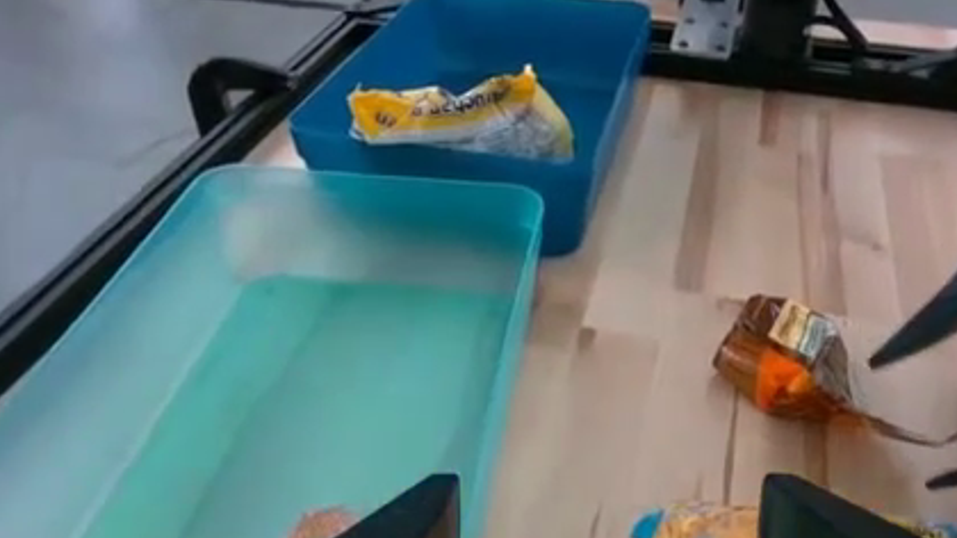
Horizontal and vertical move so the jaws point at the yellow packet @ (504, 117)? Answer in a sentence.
The in-plane displacement between the gripper axis and the yellow packet @ (504, 117) amounts to 1.4 in to the left and 1.9 in up.
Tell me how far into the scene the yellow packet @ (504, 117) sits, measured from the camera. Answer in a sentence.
The yellow packet @ (504, 117) lies at roughly 16.4 in from the camera.
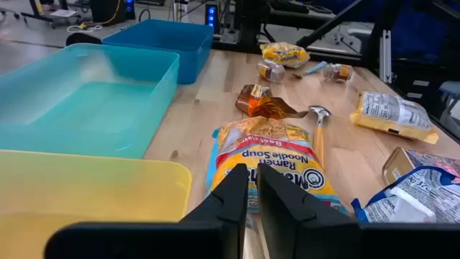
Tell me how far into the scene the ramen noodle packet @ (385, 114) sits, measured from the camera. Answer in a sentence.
The ramen noodle packet @ (385, 114) lies at roughly 14.7 in from the camera.
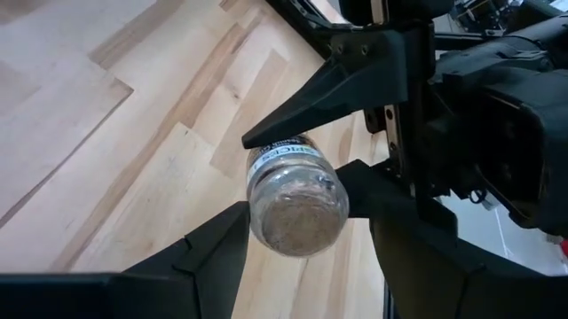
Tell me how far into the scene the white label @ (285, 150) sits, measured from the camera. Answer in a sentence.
The white label @ (285, 150) lies at roughly 4.9 in from the camera.
